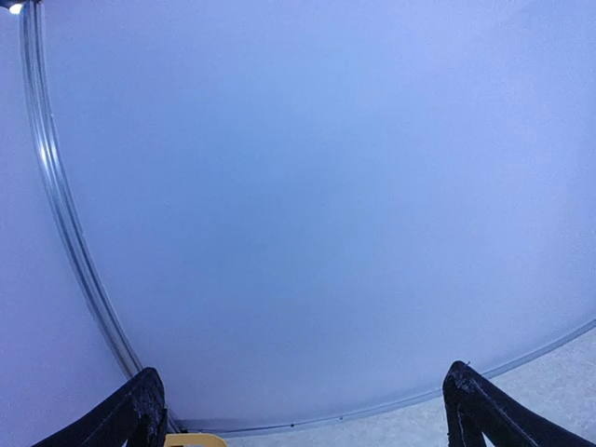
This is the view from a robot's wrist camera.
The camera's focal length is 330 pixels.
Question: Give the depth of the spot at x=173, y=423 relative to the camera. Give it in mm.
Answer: 621 mm

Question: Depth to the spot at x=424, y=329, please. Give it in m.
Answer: 0.580 m

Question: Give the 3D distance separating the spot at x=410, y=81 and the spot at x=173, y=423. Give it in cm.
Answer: 83.2 cm

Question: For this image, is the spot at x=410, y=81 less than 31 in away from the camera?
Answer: Yes

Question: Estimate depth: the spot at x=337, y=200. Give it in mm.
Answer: 504 mm

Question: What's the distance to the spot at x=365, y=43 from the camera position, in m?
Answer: 0.436 m

